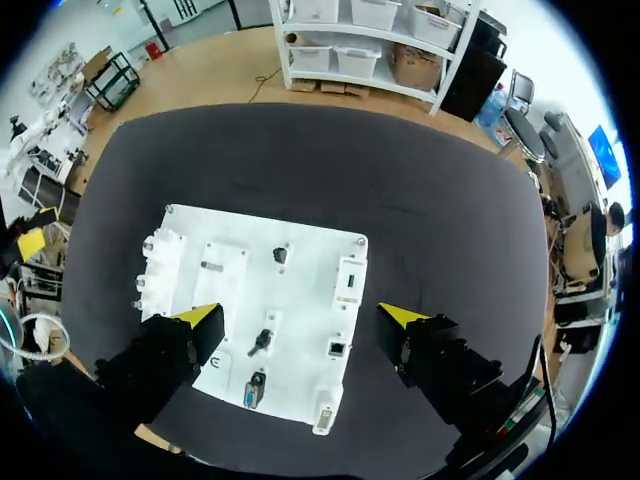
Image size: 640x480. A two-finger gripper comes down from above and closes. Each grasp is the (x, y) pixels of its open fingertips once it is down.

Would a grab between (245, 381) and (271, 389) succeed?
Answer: Yes

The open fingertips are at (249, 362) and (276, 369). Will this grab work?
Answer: No

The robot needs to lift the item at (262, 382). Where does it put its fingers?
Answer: [[242, 381], [274, 390]]

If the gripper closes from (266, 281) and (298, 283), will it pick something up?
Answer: No

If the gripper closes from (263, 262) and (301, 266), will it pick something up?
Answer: Yes

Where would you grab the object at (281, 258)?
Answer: [[267, 257], [299, 257]]

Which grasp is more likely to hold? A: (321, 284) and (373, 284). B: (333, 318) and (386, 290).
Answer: A

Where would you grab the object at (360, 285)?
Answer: [[325, 278], [370, 285]]

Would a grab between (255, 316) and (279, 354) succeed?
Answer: Yes

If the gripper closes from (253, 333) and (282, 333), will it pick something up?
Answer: Yes

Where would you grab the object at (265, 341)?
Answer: [[245, 320], [290, 350]]

